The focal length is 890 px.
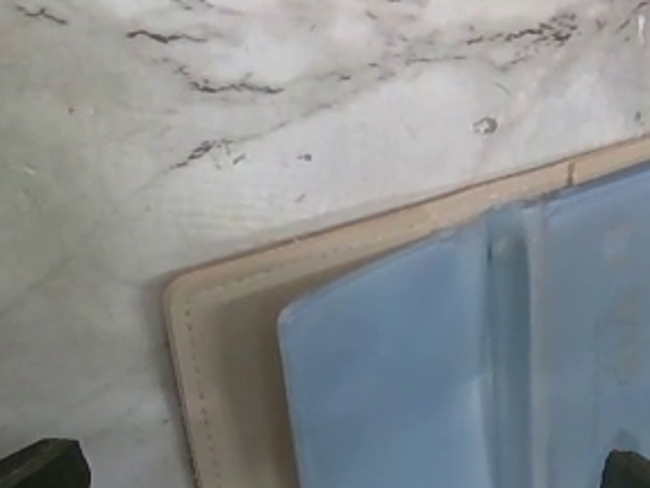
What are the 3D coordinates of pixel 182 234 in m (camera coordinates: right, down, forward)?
(-0.025, -0.001, 0.164)

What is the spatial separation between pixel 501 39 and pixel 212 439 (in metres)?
0.102

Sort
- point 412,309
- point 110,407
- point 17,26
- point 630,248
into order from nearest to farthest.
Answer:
point 17,26 < point 110,407 < point 412,309 < point 630,248

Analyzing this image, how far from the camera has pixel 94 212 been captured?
154 mm

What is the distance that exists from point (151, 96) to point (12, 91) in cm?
2.2

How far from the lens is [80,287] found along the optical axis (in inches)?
6.13

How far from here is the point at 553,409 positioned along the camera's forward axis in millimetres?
215

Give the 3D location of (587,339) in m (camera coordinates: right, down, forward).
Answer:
(0.065, 0.024, 0.216)

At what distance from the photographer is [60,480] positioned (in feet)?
0.452

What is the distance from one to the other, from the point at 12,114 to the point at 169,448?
6.8 centimetres

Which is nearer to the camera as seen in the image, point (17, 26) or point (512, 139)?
point (17, 26)

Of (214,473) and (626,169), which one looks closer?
(214,473)

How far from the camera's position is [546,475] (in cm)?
21.9

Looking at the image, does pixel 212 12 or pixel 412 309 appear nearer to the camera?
pixel 212 12

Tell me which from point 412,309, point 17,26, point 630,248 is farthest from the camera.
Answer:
point 630,248

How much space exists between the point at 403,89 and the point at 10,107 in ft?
0.248

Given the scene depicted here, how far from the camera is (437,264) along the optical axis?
19.0 cm

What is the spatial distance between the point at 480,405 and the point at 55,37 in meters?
0.120

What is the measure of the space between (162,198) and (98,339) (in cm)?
2.7

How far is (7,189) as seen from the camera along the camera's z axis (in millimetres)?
147

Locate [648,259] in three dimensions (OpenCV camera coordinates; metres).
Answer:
(0.081, 0.004, 0.220)

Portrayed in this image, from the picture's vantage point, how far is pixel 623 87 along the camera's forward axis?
216 millimetres

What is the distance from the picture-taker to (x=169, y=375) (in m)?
0.168
